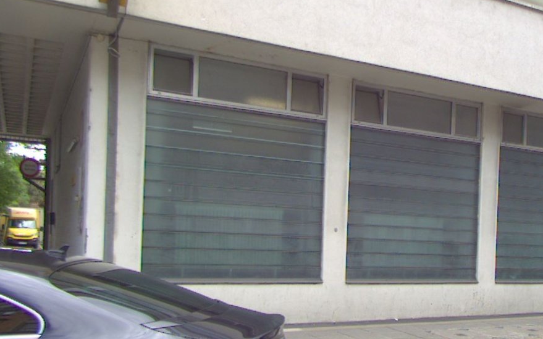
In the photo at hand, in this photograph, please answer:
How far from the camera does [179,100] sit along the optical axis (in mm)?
9592

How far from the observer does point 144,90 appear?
9.39m

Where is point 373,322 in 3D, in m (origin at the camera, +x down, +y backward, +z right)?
(2.47, -9.92, 1.71)

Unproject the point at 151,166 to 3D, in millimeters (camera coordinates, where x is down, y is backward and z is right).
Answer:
(-27, -9452, -1754)

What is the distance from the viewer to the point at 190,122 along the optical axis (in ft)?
31.7

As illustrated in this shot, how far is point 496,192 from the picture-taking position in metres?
11.8

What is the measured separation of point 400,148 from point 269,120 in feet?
8.40

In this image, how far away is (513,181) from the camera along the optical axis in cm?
1187

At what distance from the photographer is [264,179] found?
32.7 feet

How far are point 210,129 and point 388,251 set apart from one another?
12.7ft

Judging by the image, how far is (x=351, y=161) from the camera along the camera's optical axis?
10.6m

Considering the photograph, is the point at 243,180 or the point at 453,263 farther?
the point at 453,263

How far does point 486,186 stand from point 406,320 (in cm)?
333

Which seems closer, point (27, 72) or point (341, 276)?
point (341, 276)

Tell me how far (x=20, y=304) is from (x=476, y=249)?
393 inches

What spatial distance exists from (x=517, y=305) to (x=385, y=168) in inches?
161

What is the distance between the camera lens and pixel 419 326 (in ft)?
29.6

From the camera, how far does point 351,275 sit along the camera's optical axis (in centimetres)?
1039

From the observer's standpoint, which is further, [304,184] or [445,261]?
[445,261]

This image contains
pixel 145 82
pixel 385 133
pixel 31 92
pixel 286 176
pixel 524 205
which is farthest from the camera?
pixel 31 92

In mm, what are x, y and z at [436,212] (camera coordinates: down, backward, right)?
(760, -11217, 3123)

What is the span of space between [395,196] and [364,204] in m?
0.69

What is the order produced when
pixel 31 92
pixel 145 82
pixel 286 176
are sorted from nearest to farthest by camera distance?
1. pixel 145 82
2. pixel 286 176
3. pixel 31 92
